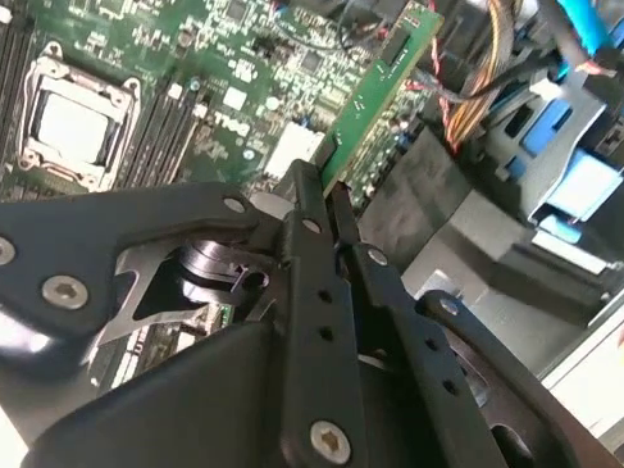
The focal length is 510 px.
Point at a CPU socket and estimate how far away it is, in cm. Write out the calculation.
Pixel: (80, 119)
Edge pixels: (24, 101), (131, 137)
Size in the image = sqrt((131 - 24)**2 + (137 - 101)**2) = 113 px
Physical size ~ 7.7 cm
Distance = focal length * physical size / size in the image = 510 * 7.7 / 113 = 34.8 cm
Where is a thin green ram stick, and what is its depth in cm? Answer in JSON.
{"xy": [415, 27], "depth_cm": 14.9}
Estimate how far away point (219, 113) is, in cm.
36.1
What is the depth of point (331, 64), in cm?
34.3
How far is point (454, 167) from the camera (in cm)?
28.1
